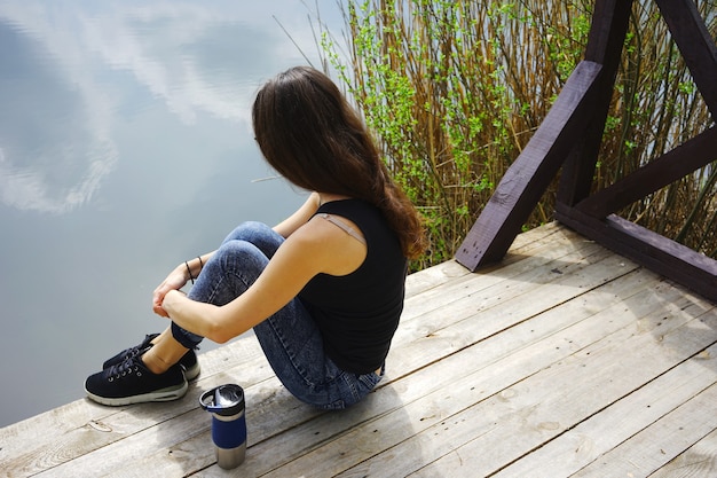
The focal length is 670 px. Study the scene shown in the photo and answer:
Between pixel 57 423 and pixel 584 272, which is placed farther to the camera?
pixel 584 272

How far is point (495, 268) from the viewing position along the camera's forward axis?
2.47 meters

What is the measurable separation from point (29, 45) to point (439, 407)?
6.27 meters

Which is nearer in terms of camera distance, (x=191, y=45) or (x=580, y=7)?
(x=580, y=7)

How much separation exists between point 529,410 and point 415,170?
4.72ft

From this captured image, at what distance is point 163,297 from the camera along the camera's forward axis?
1600mm

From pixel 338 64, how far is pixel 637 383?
191 centimetres

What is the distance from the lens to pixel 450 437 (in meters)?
1.67

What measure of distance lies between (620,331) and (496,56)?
137 centimetres

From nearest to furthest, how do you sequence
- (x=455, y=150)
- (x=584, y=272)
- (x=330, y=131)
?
1. (x=330, y=131)
2. (x=584, y=272)
3. (x=455, y=150)

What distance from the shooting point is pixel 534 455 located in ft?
5.27

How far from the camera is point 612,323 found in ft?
6.97

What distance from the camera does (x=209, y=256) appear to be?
171cm

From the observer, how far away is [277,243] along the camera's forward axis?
1.70 m

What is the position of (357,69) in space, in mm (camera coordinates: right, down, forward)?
(-3, -787, 3113)

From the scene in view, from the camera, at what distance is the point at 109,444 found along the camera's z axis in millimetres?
1634

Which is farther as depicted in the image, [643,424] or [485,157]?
[485,157]

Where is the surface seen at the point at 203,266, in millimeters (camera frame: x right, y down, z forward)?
(-396, 70, 1713)

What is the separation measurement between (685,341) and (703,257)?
41 centimetres

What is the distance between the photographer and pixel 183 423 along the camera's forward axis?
1.70 metres

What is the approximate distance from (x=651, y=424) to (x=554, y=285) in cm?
72

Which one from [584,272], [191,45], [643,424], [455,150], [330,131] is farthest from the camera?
[191,45]

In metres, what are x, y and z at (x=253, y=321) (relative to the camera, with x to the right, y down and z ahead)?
(-0.22, 0.17, 1.38)
